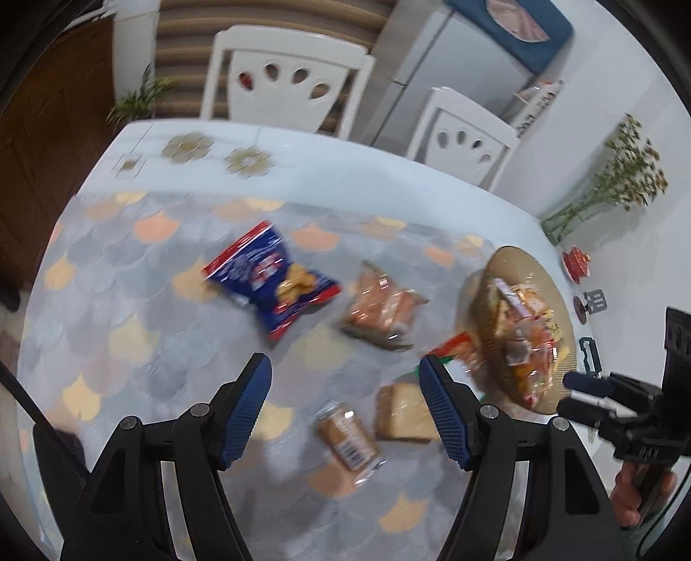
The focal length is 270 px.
Input: When you look at this picture and think about how far things are from the camera, which would you say is nearer, the point at (x=347, y=183) or the blue chip bag at (x=272, y=281)?
Output: the blue chip bag at (x=272, y=281)
Input: When you look at this picture and think about how far things are from the camera, which would you say is nearer, the tan packet at (x=404, y=414) or the point at (x=492, y=485)?
Output: the point at (x=492, y=485)
Input: When you look at this picture and think about how far things are from the camera, which would you say is nearer, the small brown packet at (x=348, y=445) or the point at (x=277, y=174)?
Output: the small brown packet at (x=348, y=445)
Input: When you look at this picture and think about how far things are from the camera, which would you say is nearer, the point at (x=496, y=176) or the table at (x=130, y=311)?
Output: the table at (x=130, y=311)
Input: How much distance separates the camera from the point at (x=290, y=468)?
Output: 20 centimetres
Input: Find the real distance, not the image one, between the point at (x=277, y=174) and the tan packet at (x=404, y=414).
Output: 35 centimetres
Input: Does the gap between the lens and the point at (x=203, y=324) exceed 38 centimetres?
Output: no
Input: Estimate how far the blue chip bag at (x=272, y=281) lies from the small brown packet at (x=348, y=445) in the physical scene.
Output: 17 centimetres
